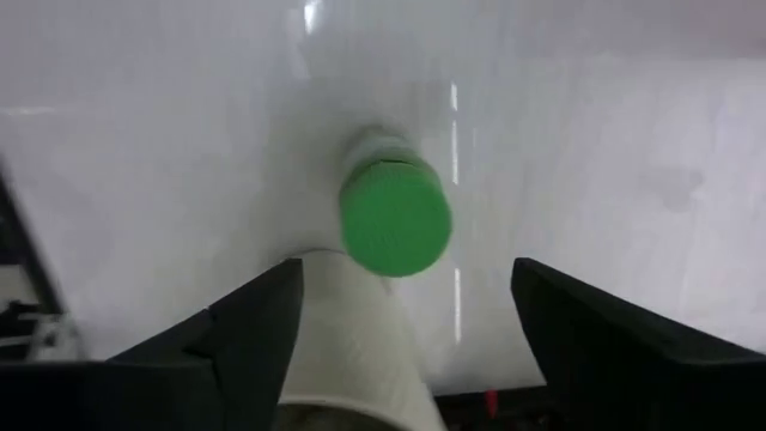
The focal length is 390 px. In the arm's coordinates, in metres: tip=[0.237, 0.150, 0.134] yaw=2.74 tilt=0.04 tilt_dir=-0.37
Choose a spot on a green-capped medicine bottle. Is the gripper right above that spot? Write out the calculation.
Green-capped medicine bottle: at (395, 220)
Going straight down, the gripper lands at: (413, 225)
Error right in the picture ≈ -0.007 m
Error up in the picture ≈ 0.001 m
Picture right, in the arm's axes = (cos(yaw), sin(yaw)) = (cos(2.74), sin(2.74)) = (-0.920, 0.391)
Picture up, in the arm's axes = (-sin(yaw), cos(yaw)) = (-0.391, -0.920)
Move = error right × picture right + error up × picture up = -0.007 × (-0.920, 0.391) + 0.001 × (-0.391, -0.920) = (0.006, -0.004) m
Target = tip + move = (0.237, 0.150) + (0.006, -0.004) = (0.243, 0.146) m
Distance to move = √(0.006² + (-0.004)²) = 0.007 m
Lined up (within 0.02 m)? 0.007 < 0.02, so yes
